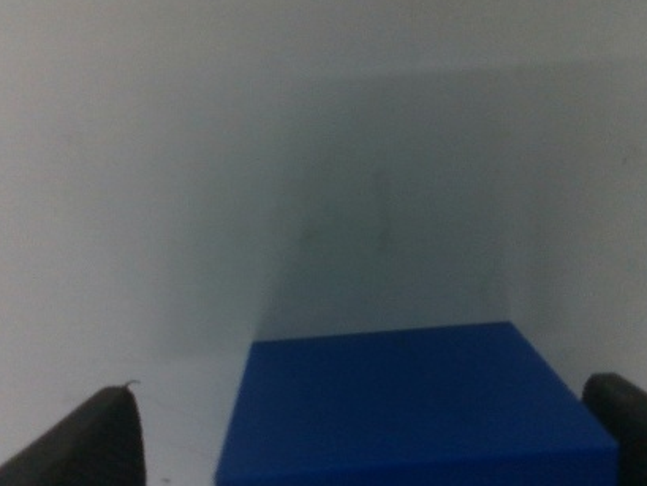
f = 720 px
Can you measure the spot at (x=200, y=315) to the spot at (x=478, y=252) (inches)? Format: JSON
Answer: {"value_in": 2.2}
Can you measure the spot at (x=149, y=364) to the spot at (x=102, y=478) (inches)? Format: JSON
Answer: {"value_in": 1.7}
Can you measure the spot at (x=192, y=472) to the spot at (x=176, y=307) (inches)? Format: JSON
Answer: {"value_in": 1.4}
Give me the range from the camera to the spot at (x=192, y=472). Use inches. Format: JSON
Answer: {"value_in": 5.8}
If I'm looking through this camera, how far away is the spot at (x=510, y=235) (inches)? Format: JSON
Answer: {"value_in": 5.5}
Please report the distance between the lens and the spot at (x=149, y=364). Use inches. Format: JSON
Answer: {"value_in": 5.7}
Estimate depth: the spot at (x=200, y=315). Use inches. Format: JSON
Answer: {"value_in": 5.6}
